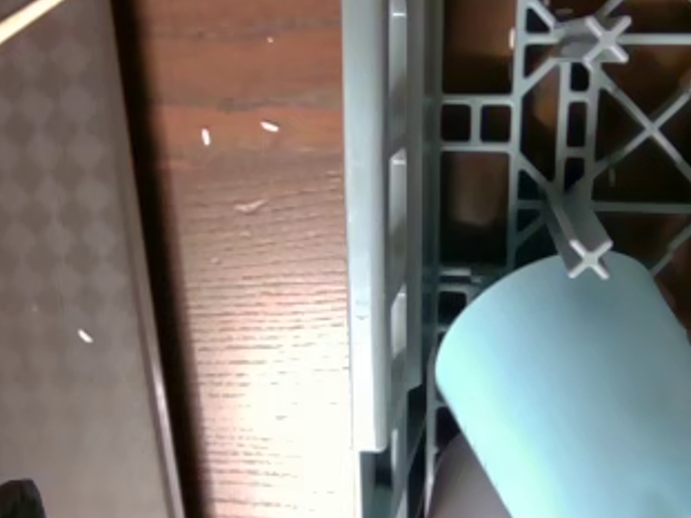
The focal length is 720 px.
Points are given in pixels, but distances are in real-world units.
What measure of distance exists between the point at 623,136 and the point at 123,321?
0.689ft

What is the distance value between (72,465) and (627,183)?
10.52 inches

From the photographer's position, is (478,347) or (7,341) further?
(7,341)

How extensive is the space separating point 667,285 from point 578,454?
11.4cm

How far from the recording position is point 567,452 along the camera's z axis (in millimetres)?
173

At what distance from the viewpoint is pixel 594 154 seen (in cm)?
23.9

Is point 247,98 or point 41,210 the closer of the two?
point 247,98

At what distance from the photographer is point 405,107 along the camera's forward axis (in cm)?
18.9

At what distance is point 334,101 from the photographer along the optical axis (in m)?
0.270

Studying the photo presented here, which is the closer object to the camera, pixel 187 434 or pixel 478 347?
pixel 478 347

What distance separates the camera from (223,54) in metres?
0.274

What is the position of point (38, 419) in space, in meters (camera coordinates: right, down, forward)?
(-0.136, 0.072, 0.331)

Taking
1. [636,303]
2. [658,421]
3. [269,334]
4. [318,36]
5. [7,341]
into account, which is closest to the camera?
[658,421]

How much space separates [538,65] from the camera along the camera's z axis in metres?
0.237

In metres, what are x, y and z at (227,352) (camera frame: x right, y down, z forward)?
(-0.049, 0.039, 0.306)

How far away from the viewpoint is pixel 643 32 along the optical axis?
0.233 metres

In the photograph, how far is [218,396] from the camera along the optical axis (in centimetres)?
31.2

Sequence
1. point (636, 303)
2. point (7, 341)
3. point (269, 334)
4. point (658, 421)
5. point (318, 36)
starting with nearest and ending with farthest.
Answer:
point (658, 421), point (636, 303), point (318, 36), point (269, 334), point (7, 341)

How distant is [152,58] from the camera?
10.99 inches

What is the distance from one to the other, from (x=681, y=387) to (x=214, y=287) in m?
0.186

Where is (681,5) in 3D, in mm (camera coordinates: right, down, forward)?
(110, -83, 228)

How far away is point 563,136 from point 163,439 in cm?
20.8

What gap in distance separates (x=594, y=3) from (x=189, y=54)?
14.6 centimetres
